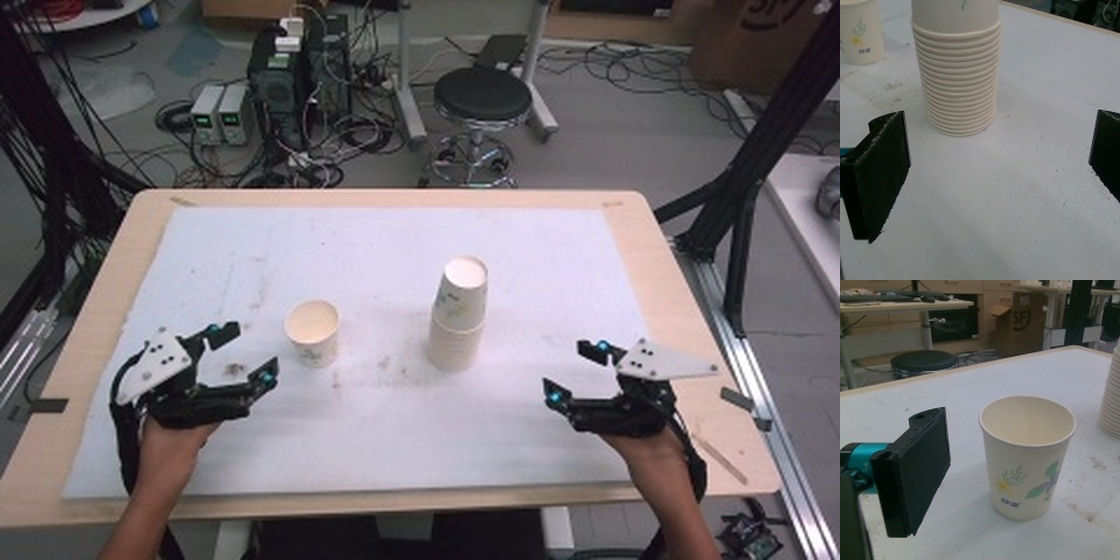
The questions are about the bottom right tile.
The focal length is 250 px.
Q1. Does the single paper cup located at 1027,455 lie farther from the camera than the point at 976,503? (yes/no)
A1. no

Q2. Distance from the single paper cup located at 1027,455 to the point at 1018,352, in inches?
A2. 105.4

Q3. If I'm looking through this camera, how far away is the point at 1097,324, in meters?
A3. 2.547

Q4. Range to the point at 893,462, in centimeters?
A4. 6.9

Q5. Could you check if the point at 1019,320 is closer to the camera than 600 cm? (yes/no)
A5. yes

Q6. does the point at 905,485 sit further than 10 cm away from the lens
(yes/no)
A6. no

